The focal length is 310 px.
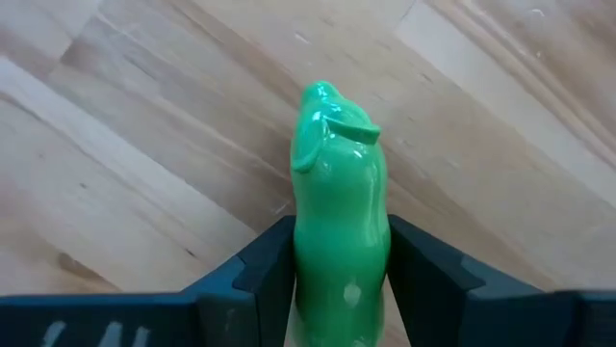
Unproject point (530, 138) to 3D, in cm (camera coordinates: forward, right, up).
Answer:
(11.9, 8.3, 1.4)

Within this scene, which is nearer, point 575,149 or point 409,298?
point 409,298

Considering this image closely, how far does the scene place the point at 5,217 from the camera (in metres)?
0.104

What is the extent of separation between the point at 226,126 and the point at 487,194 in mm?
99

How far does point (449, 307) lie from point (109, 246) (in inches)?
4.23

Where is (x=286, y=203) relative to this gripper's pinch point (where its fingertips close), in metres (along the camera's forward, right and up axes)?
(0.003, -0.020, 0.008)

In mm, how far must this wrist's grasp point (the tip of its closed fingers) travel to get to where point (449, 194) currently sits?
43

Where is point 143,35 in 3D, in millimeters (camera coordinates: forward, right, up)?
(107, -58, 48)

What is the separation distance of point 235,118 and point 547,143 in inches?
4.64

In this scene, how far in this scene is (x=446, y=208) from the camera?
117 millimetres

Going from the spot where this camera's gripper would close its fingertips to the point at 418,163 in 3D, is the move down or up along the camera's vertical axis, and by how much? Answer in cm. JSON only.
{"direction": "up", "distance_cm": 2.3}

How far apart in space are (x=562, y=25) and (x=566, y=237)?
0.268 ft

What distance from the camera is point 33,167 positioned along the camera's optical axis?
105 mm

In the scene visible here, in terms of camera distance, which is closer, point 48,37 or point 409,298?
point 409,298

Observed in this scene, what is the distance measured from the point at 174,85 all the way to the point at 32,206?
0.207 ft

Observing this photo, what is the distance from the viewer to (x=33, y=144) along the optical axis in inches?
4.12

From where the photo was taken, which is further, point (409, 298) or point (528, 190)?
point (528, 190)

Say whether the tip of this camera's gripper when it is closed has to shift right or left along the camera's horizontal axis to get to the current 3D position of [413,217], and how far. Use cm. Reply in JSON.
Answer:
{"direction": "right", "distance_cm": 2.7}

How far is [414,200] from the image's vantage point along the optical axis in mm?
115

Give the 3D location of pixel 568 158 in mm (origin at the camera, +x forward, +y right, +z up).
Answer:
(120, 99, 6)

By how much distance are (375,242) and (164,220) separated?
7.3cm

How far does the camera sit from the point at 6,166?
104mm

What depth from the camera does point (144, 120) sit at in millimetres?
107

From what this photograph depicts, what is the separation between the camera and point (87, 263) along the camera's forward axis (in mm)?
107

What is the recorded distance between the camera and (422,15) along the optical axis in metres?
0.115
